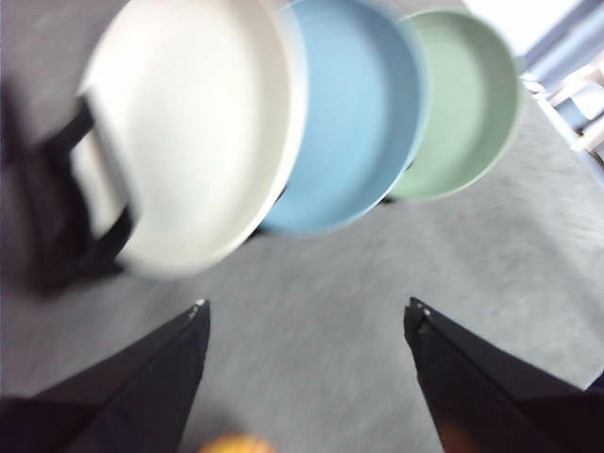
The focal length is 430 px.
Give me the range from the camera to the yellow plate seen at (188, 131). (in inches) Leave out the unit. 12.4
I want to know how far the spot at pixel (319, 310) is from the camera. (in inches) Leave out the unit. 15.7
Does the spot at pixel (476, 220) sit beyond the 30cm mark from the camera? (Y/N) Y.
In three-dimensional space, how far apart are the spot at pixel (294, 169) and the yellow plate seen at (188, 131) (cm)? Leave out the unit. 10.9
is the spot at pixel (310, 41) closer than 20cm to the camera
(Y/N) N.
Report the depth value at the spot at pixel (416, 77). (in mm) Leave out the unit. 334
